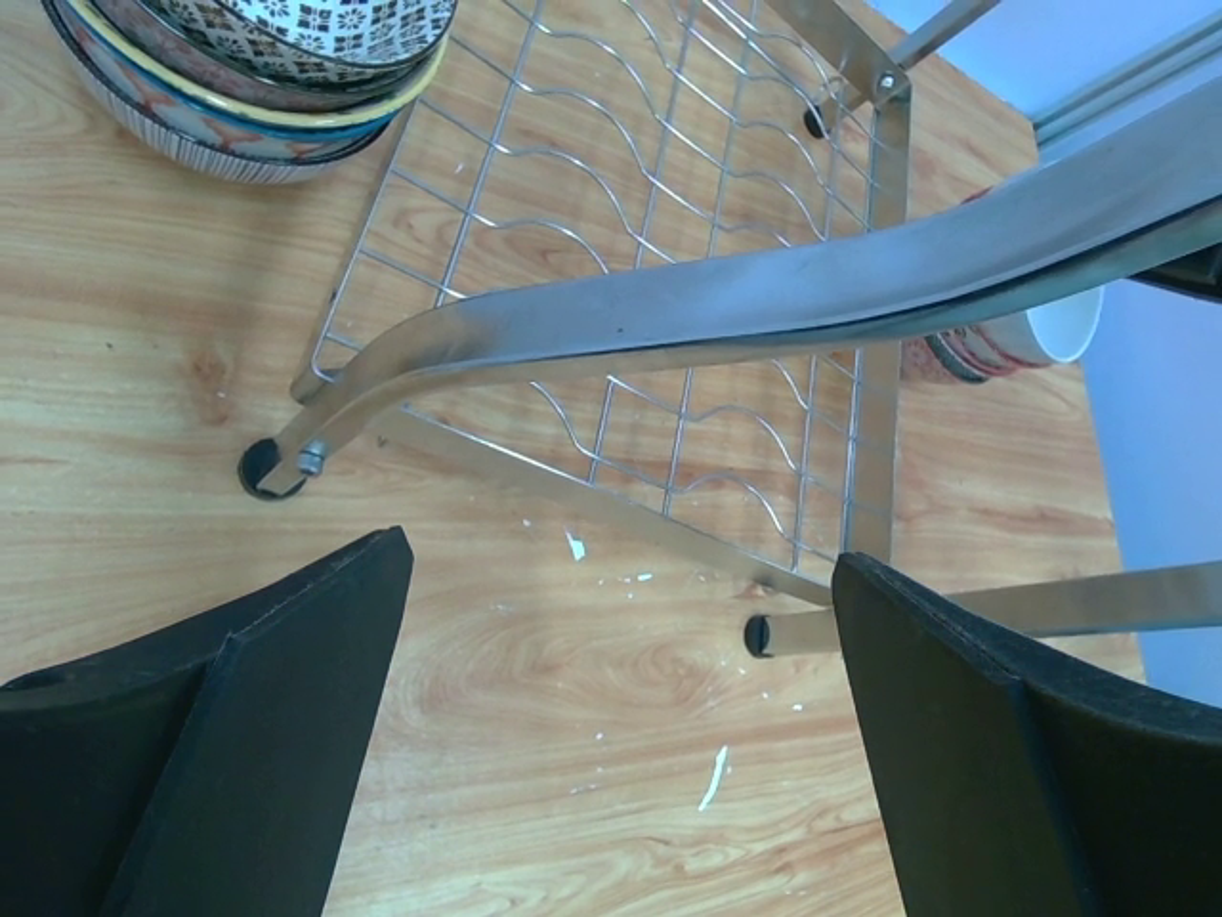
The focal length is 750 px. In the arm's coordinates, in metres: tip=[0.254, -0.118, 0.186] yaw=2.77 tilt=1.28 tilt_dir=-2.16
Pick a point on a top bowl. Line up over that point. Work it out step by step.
Top bowl: pixel (308, 42)
Spot straight below the gripper: (357, 630)
Offset right in the picture ≈ -0.067 m
Offset up in the picture ≈ 0.156 m
Picture right, in the arm's axes = (cos(yaw), sin(yaw)) = (cos(2.77), sin(2.77)) = (-0.932, 0.363)
Picture up, in the arm's axes = (-sin(yaw), cos(yaw)) = (-0.363, -0.932)
Move = offset right × picture right + offset up × picture up = -0.067 × (-0.932, 0.363) + 0.156 × (-0.363, -0.932) = (0.006, -0.170) m
Goal = tip + move = (0.254, -0.118) + (0.006, -0.170) = (0.260, -0.288) m
Length of the move = √(0.006² + (-0.170)²) = 0.170 m
Lined up before moving (within 0.02 m)? 0.170 ≥ 0.02, so no
